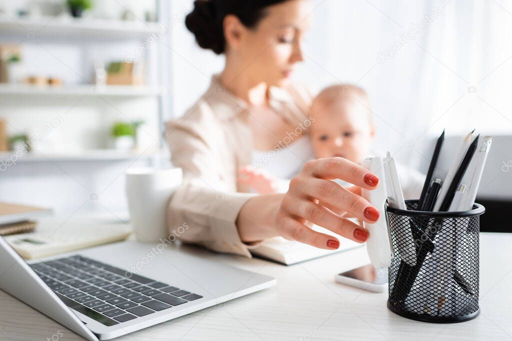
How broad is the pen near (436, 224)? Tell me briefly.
Somewhere near 8 millimeters.
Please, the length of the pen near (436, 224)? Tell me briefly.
Looks like 162 millimeters.
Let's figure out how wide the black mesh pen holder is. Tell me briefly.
I'd put it at 99 millimeters.
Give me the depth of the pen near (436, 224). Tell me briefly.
The camera is 606 millimeters from the pen near (436, 224).
